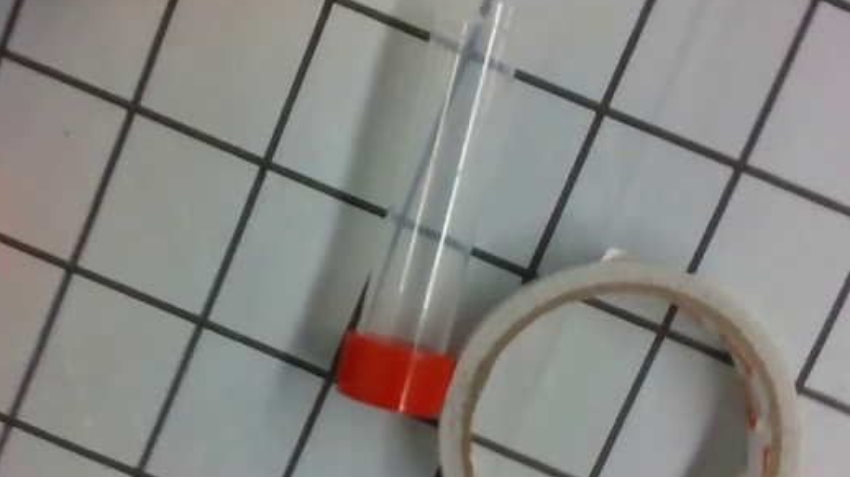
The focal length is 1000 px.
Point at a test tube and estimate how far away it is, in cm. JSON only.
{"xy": [397, 359], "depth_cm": 25.3}
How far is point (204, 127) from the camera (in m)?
0.28
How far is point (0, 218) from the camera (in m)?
0.28
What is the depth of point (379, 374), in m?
0.25
